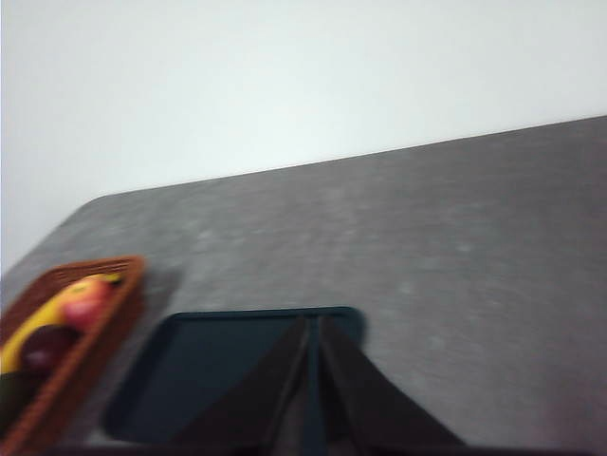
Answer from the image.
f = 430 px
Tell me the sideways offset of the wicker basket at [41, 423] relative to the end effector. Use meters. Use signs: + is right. -0.267
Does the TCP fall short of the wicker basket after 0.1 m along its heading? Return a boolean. True
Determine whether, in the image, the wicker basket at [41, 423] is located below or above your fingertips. Below
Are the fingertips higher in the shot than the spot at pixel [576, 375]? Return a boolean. True
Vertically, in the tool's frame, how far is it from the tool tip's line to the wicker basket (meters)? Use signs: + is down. +0.261
